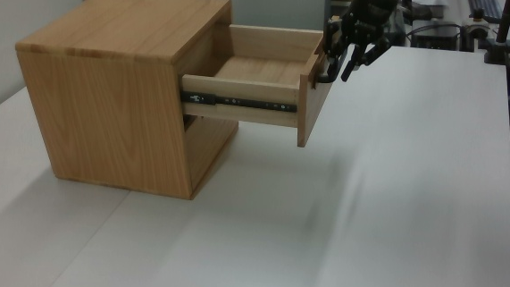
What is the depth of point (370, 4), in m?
0.948
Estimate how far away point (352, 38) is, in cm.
100.3
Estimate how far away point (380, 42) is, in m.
1.023
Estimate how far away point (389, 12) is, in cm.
96.4
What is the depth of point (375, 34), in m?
1.006
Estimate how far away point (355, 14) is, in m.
0.970
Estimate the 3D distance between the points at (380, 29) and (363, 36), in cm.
3.2
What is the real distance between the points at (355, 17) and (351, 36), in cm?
3.7
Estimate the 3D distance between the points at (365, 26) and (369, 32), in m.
0.013
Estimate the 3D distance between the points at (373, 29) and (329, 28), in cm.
8.3
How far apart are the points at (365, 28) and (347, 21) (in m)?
0.037
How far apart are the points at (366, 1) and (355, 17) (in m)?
0.040
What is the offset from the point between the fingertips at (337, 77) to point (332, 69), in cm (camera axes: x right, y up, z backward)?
-1.2, 1.2, 1.8
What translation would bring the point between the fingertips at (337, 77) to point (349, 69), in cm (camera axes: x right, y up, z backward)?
2.1, 1.2, 1.7
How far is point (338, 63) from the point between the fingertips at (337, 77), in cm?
3.6
